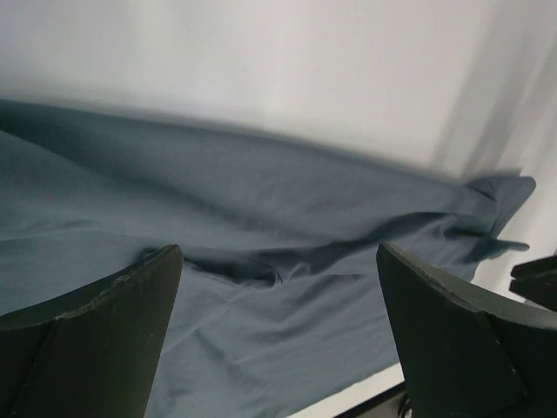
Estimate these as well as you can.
Question: Next: the surface at (271, 367) or the surface at (176, 227), which is closer to the camera?
Answer: the surface at (176, 227)

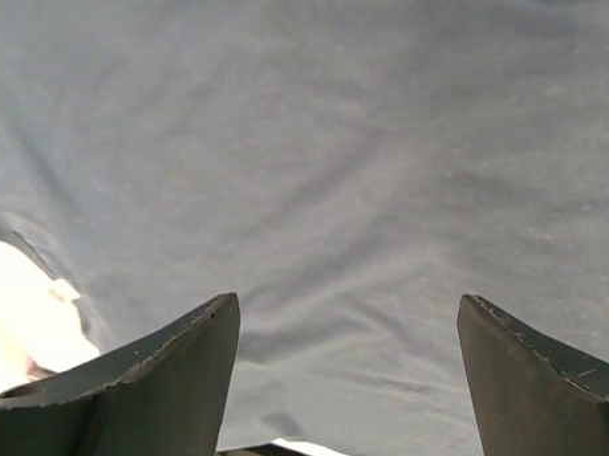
Question: Next: the surface at (303, 85) or the surface at (232, 202), which is closer to the camera?
Answer: the surface at (303, 85)

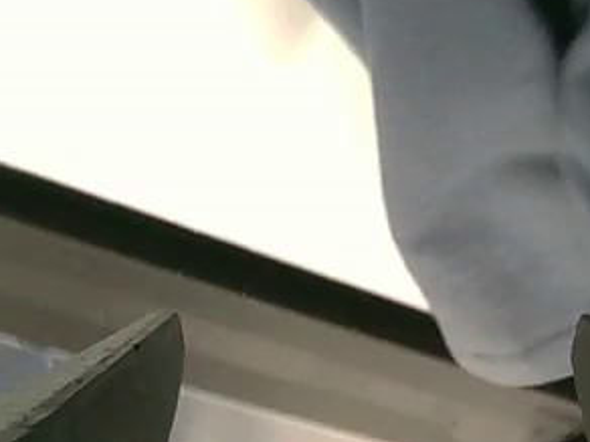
Question: Next: the surface at (536, 168) or the surface at (110, 180), which is closer to the camera?
Answer: the surface at (536, 168)

